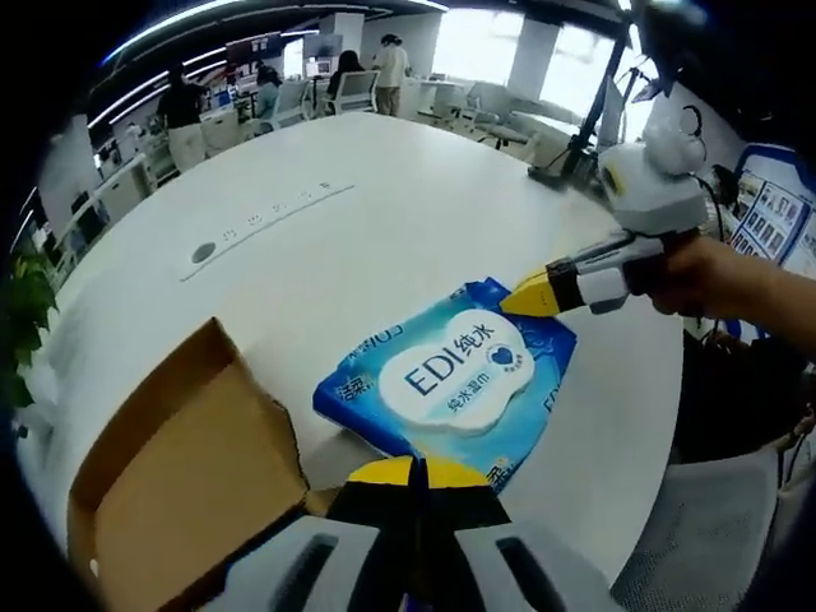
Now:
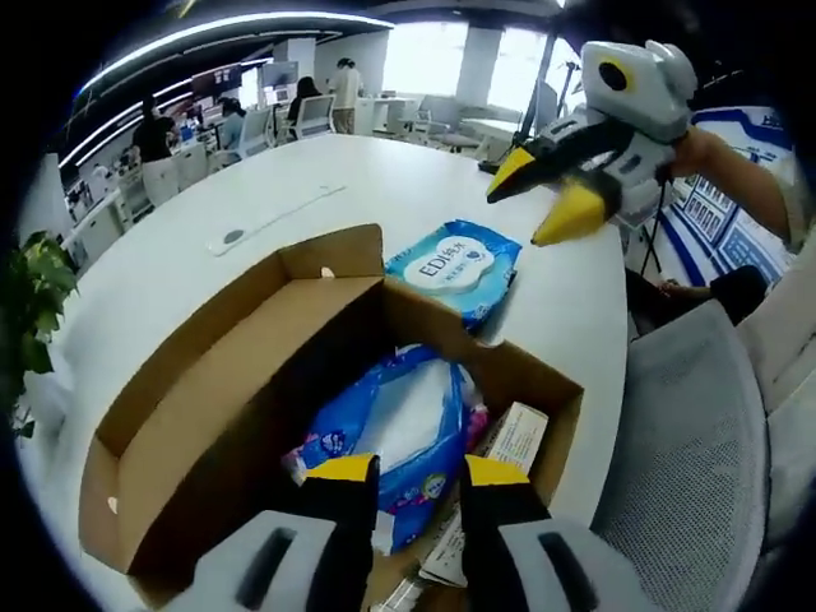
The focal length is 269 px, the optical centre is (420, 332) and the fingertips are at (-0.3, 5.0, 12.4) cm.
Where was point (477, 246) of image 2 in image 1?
[511, 337]
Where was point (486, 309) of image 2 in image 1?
[506, 469]
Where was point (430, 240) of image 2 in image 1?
[437, 313]
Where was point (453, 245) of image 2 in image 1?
[473, 329]
